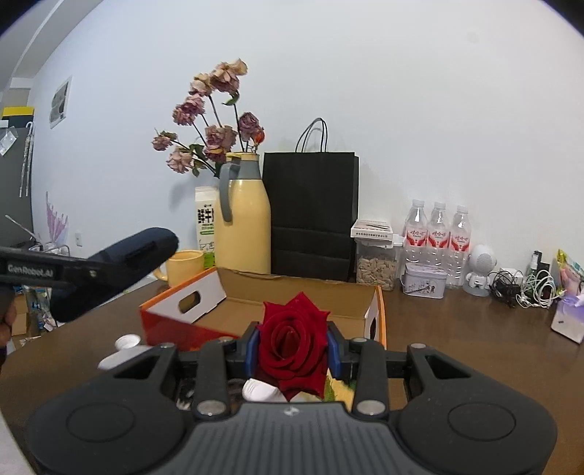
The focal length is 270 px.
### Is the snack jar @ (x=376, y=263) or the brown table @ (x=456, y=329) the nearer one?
The brown table sits closer.

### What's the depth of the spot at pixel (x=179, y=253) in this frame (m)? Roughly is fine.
About 0.65 m from the camera.

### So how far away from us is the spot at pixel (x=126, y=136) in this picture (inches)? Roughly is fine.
It's about 39 in away.

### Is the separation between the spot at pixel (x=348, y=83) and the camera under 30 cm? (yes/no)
no

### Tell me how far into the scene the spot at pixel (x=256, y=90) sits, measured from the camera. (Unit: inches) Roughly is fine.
29 in.

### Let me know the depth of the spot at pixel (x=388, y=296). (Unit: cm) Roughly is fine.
Close to 61 cm.

